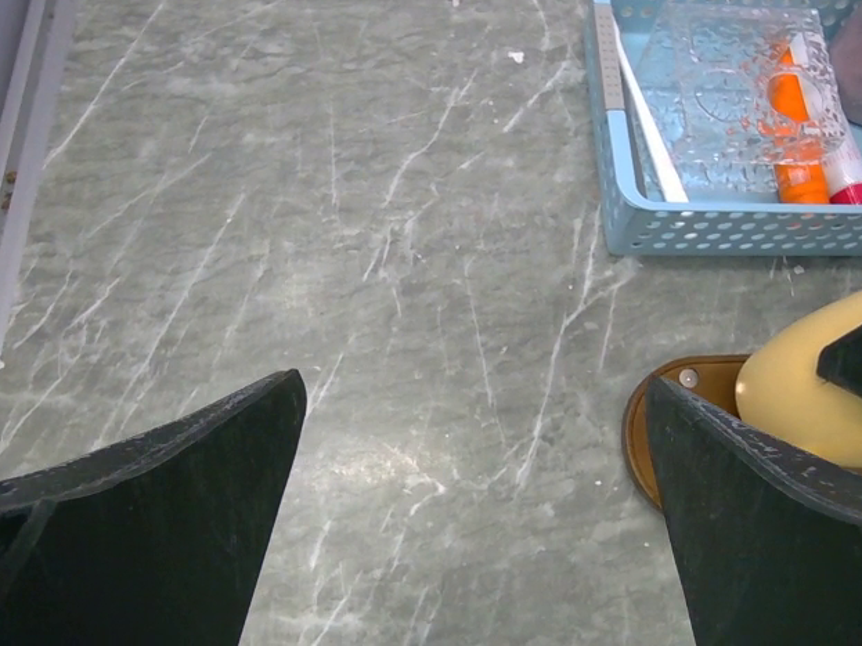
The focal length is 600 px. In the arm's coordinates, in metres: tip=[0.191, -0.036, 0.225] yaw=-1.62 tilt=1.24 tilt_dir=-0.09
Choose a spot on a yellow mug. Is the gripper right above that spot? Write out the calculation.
Yellow mug: at (793, 404)
Going straight down, the gripper lands at: (445, 474)
Gap right in the picture: about 0.158 m
Gap up in the picture: about 0.024 m
Picture right, in the arm's axes = (cos(yaw), sin(yaw)) = (cos(-1.62), sin(-1.62)) = (-0.049, -0.999)
Picture up, in the arm's axes = (-sin(yaw), cos(yaw)) = (0.999, -0.049)
Move = gap right * picture right + gap up * picture up = 0.158 * (-0.049, -0.999) + 0.024 * (0.999, -0.049) = (0.016, -0.159) m
New position = tip + move = (0.191, -0.036) + (0.016, -0.159) = (0.207, -0.195) m
Length of the move = sqrt(0.016^2 + (-0.159)^2) = 0.160 m
Lined up (within 0.02 m)? 0.160 >= 0.02, so no
